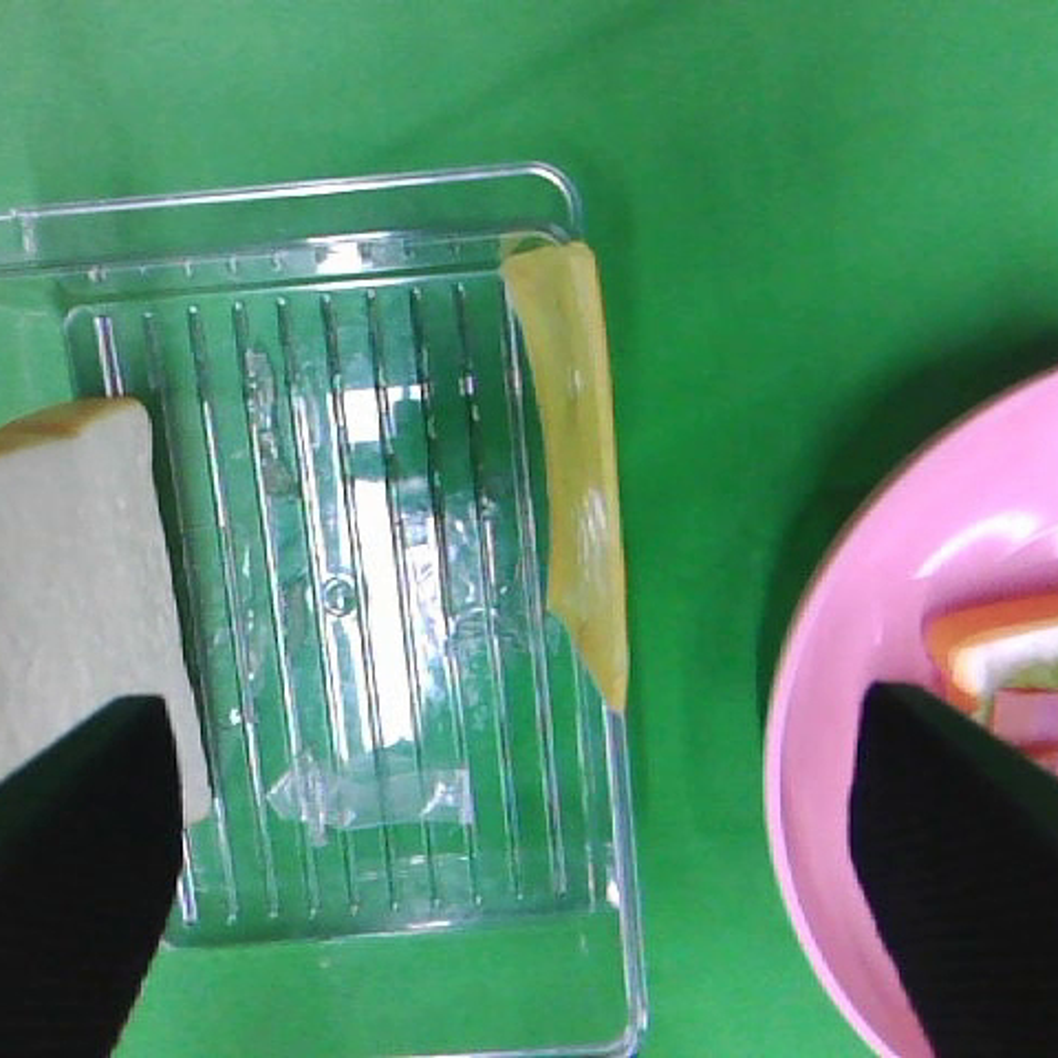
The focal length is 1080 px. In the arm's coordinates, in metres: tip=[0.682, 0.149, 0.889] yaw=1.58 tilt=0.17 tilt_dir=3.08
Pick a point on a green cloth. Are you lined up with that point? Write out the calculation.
Green cloth: at (867, 210)
Where the gripper would land: (494, 489)
Gap right in the picture ≈ 0.088 m
Gap up in the picture ≈ 0.070 m
Picture right, in the arm's axes = (cos(yaw), sin(yaw)) = (cos(1.58), sin(1.58)) = (-0.009, 1.000)
Picture up, in the arm's axes = (-sin(yaw), cos(yaw)) = (-1.000, -0.009)
Move = gap right * picture right + gap up * picture up = 0.088 * (-0.009, 1.000) + 0.070 * (-1.000, -0.009) = (-0.071, 0.087) m
Target = tip + move = (0.682, 0.149) + (-0.071, 0.087) = (0.611, 0.236) m
Length of the move = sqrt((-0.071)^2 + 0.087^2) = 0.112 m
Lined up (within 0.02 m)? 0.112 >= 0.02, so no
